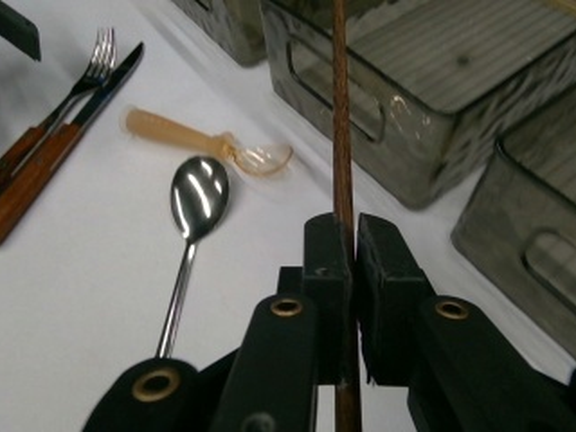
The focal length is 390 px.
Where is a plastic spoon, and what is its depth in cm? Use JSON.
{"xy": [261, 161], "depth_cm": 25.5}
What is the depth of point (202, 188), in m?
0.23
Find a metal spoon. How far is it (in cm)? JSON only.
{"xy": [200, 180], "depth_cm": 23.2}
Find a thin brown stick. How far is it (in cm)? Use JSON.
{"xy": [348, 387], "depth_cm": 8.1}
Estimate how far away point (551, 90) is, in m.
0.23
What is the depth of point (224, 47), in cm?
31.9
